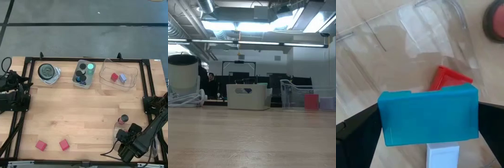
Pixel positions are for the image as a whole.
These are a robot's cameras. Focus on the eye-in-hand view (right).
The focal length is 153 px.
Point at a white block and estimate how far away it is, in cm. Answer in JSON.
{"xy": [443, 156], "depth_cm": 17.5}
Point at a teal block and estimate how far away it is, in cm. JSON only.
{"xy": [427, 112], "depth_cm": 9.5}
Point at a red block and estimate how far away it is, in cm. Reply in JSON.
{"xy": [446, 78], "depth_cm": 16.2}
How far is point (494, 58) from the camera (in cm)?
16.9
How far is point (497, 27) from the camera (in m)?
0.147
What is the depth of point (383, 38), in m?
0.144
